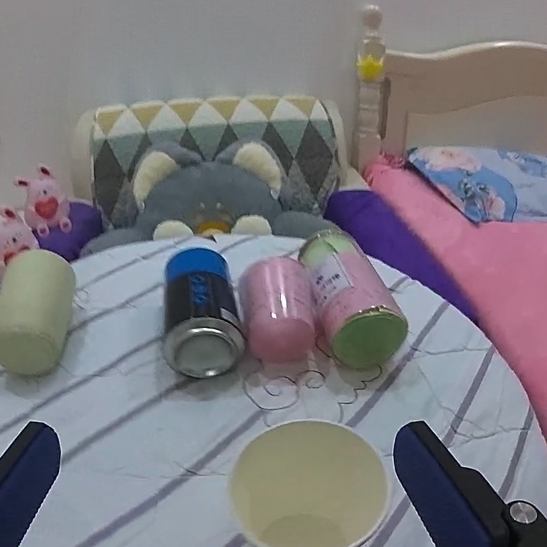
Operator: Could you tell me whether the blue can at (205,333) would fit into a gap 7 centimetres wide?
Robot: Yes
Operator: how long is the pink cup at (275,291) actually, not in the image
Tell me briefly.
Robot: Approximately 8.7 centimetres.
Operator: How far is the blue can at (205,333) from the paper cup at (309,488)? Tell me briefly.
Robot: Best guess: 14.0 centimetres.
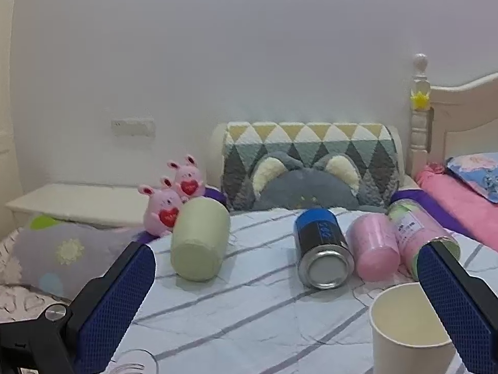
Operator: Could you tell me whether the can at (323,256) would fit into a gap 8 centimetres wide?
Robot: Yes
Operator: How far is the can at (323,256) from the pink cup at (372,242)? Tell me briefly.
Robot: Best guess: 6.2 centimetres.
